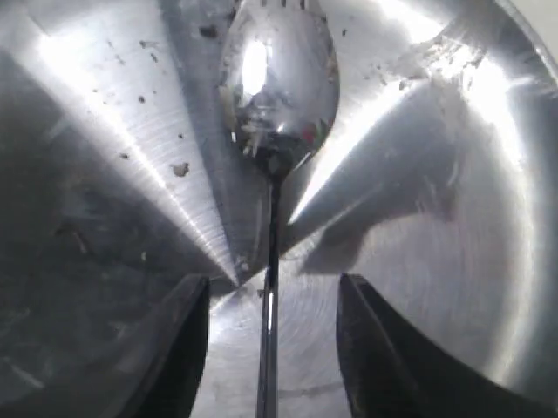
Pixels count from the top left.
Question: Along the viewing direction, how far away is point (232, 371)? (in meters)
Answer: I'd estimate 0.159 m.

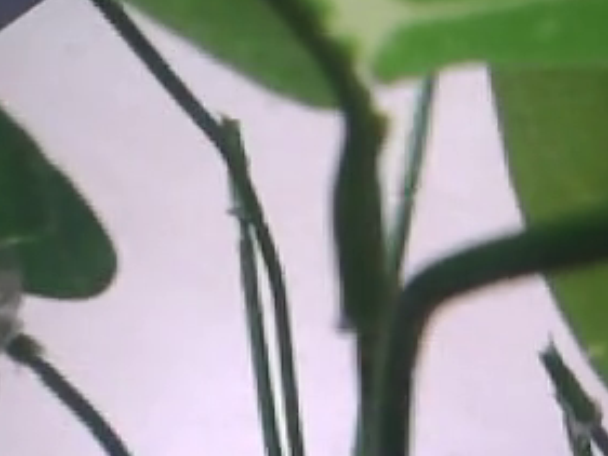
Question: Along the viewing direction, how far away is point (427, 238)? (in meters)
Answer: I'd estimate 0.486 m.

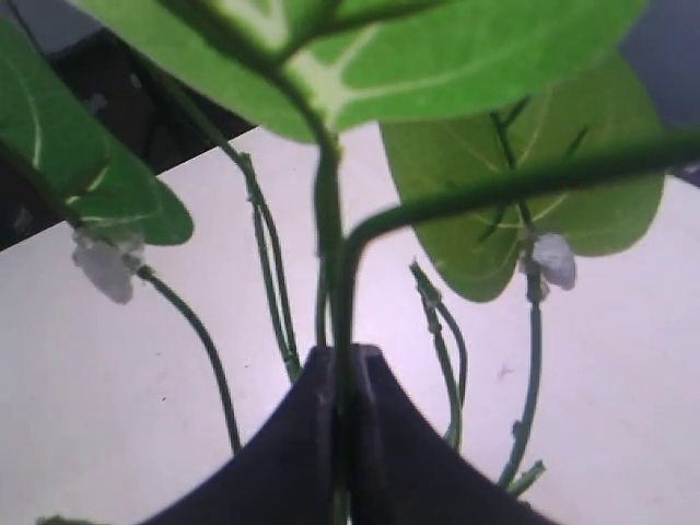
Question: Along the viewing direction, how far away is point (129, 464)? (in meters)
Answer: I'd estimate 0.394 m.

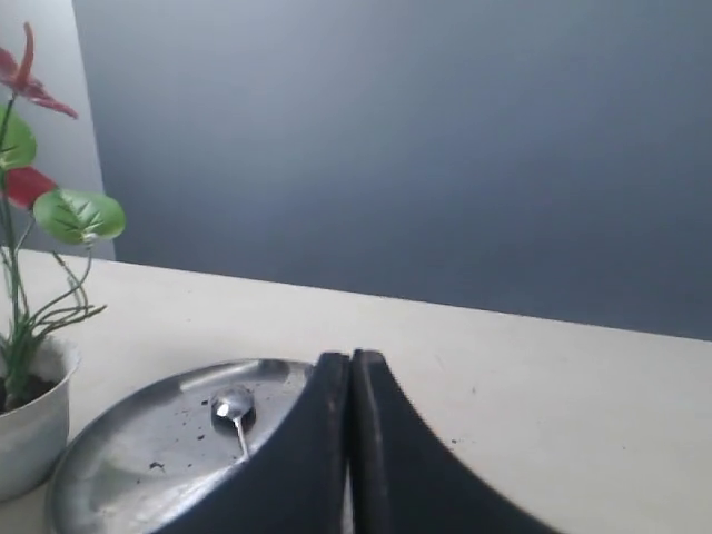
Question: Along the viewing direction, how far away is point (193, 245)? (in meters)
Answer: I'd estimate 1.191 m.

